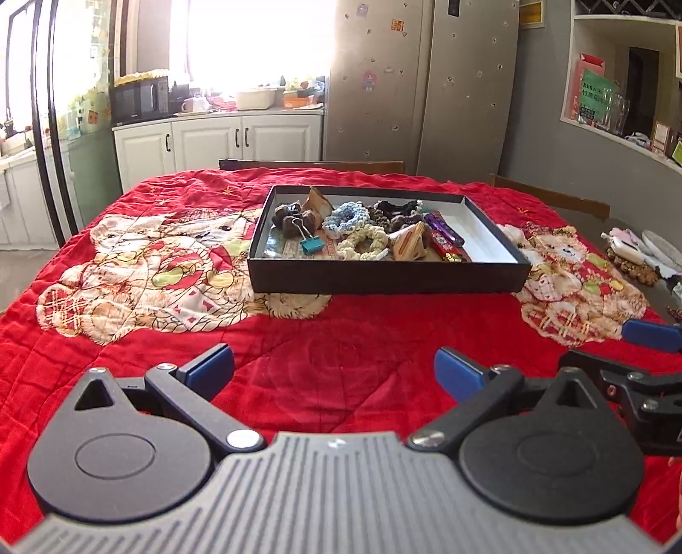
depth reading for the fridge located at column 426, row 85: 124.6 cm
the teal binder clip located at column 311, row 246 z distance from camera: 37.5 cm
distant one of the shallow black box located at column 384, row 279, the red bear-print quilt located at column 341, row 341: the shallow black box
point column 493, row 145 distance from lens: 141.0 cm
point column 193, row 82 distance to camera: 174.7 cm
